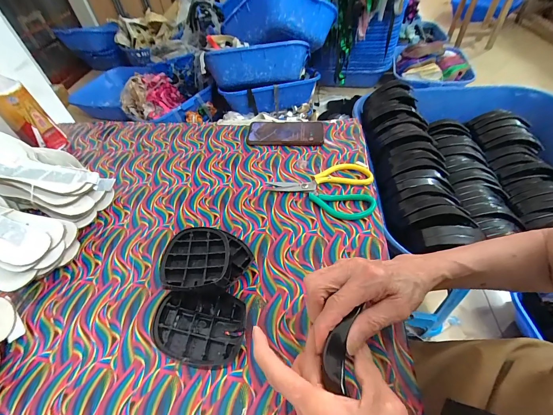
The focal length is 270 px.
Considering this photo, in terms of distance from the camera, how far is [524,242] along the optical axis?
0.342 metres

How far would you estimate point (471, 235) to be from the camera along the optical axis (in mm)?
445

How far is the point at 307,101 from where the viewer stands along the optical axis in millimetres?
1805

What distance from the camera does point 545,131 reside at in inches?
28.60

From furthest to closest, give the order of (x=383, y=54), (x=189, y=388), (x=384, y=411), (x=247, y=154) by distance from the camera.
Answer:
(x=383, y=54) → (x=247, y=154) → (x=189, y=388) → (x=384, y=411)

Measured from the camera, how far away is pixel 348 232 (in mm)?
423

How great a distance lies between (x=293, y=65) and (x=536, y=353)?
169.4 cm

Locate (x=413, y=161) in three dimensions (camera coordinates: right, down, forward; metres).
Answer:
(0.287, -0.096, 0.569)

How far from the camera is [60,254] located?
40.9cm

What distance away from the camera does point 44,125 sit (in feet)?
1.936

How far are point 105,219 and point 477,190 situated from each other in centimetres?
79.5

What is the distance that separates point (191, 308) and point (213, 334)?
4.4 cm

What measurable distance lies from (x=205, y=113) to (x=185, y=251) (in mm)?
1597

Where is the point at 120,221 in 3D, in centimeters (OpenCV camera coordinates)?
(-27.1, 2.5, 47.4)

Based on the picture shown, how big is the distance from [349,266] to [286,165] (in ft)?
1.027

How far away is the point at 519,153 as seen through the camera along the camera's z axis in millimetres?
698

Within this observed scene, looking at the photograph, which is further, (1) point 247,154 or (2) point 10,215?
(1) point 247,154

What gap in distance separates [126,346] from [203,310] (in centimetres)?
10.1

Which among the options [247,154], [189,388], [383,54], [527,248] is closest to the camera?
[189,388]

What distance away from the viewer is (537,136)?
2.382 feet

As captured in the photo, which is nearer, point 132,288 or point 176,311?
point 176,311

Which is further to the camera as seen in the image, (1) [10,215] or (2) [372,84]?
(2) [372,84]

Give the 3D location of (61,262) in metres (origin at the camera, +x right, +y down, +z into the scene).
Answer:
(-0.327, 0.083, 0.413)
